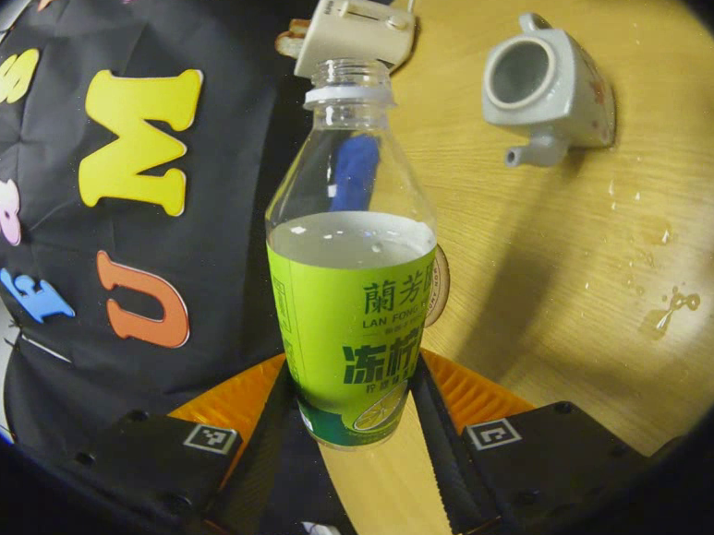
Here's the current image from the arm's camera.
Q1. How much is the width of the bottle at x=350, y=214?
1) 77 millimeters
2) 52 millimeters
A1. 2

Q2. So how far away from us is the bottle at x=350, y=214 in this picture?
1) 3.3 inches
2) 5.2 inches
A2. 1

